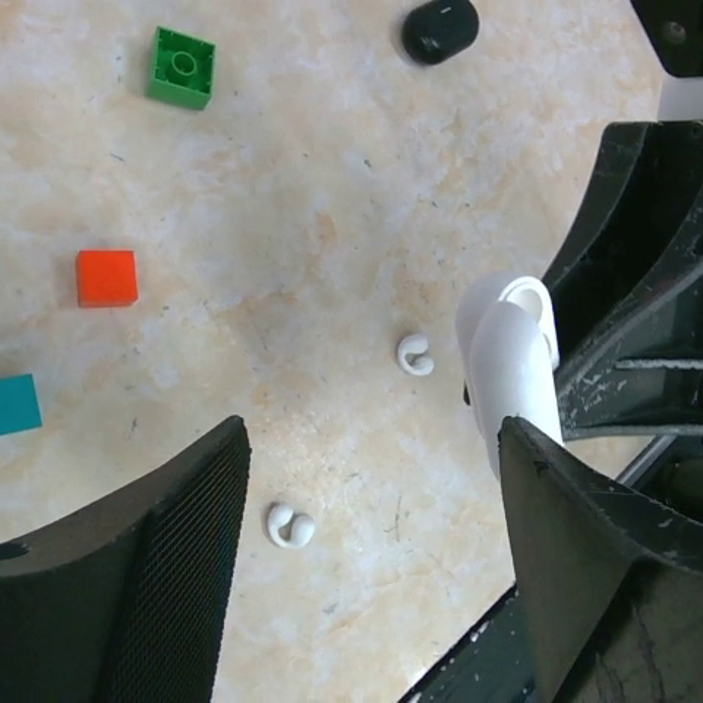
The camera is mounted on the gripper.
How far away along the pointing direction is the teal cube seen at (5, 396) from the gripper fingertips? No need to be exact.
0.08 m
which way to nudge the arm for the teal cube seen at (5, 396), left or right
left
